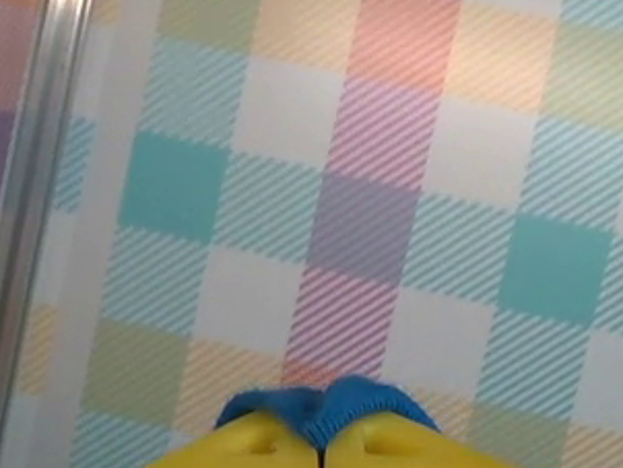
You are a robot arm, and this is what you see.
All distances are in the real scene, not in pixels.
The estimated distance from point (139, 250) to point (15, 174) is 13 centimetres.
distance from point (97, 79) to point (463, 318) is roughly 39 centimetres
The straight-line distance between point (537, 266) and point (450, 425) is 16 centimetres.
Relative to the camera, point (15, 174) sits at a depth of 70 centimetres.
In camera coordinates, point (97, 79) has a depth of 72 centimetres.
